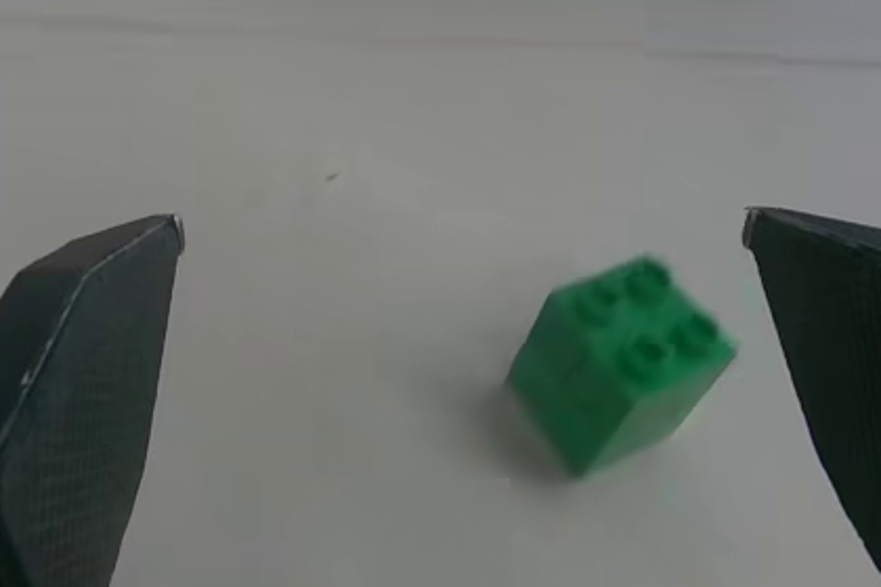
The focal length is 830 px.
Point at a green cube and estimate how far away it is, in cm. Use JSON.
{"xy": [619, 355], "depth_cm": 15.8}
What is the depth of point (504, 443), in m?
0.176
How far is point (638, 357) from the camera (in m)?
0.157
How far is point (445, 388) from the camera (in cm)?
18.2
